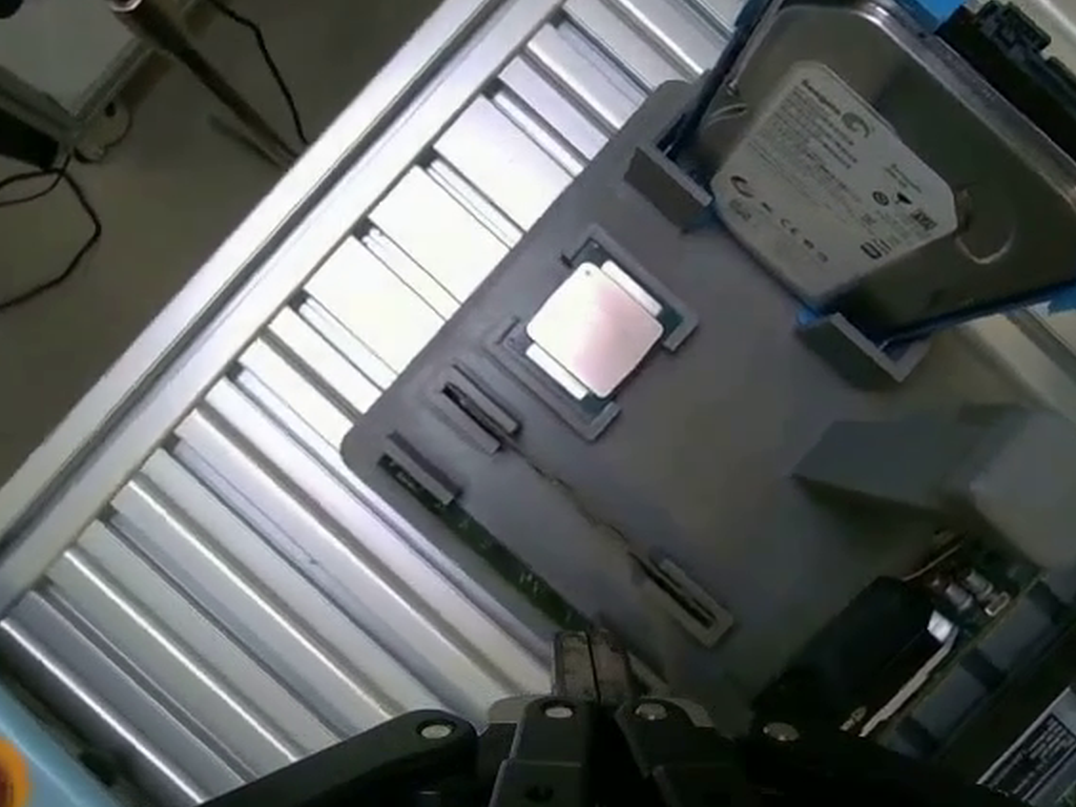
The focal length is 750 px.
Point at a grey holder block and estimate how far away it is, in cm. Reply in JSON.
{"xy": [1010, 474], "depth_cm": 16.7}
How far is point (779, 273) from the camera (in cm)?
29.2
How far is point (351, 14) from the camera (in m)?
1.142
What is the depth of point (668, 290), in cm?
29.1
